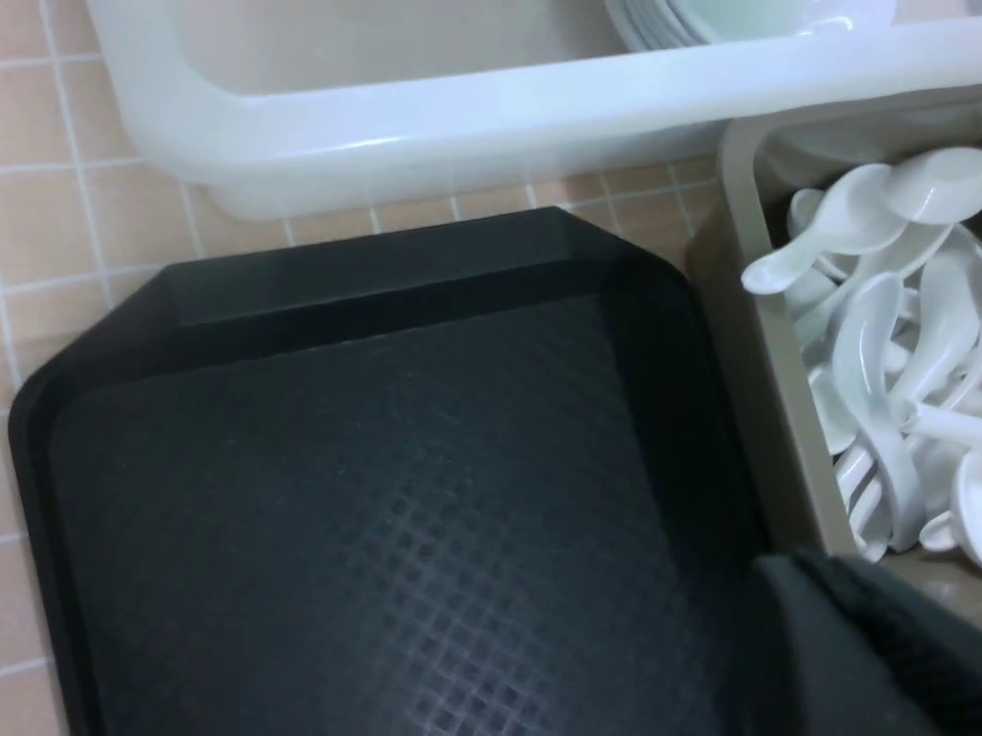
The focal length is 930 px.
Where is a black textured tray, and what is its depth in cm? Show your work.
Pixel: (395, 519)
Edges: (20, 486), (745, 469)
Span in pixels = sqrt((745 - 20)^2 + (486 - 469)^2) = 725 px
Physical span: about 30.8 cm
Depth = focal length * physical span / span in pixels = 930 * 30.8 / 725 = 39.5 cm
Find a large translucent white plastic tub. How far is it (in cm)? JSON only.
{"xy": [322, 105], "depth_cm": 26.3}
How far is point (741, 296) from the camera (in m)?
0.375
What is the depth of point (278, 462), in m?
0.382
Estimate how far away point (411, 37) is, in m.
0.437
